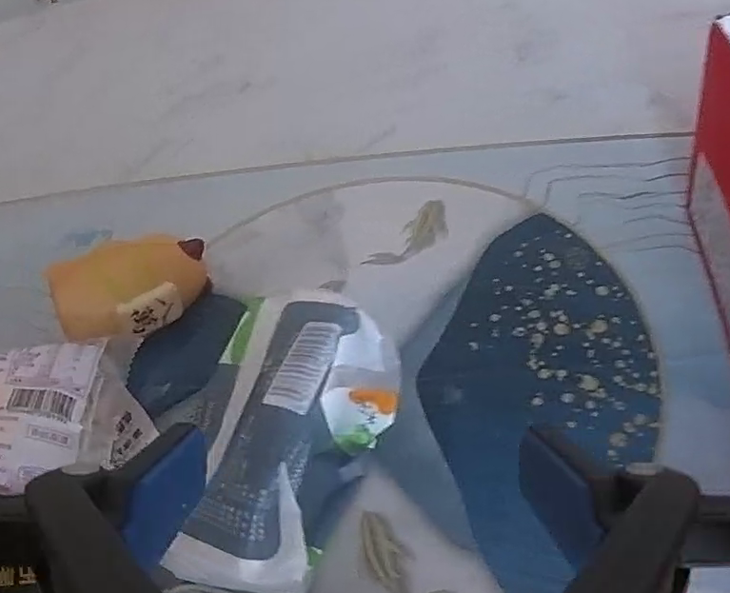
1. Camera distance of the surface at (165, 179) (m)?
0.414 m
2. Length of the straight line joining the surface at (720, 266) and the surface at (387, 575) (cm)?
18.8 cm
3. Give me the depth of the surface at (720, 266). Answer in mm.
280 mm
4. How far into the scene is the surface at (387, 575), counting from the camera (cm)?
24.5 cm
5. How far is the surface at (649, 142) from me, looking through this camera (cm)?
36.3 cm
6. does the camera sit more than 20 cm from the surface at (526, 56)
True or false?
true
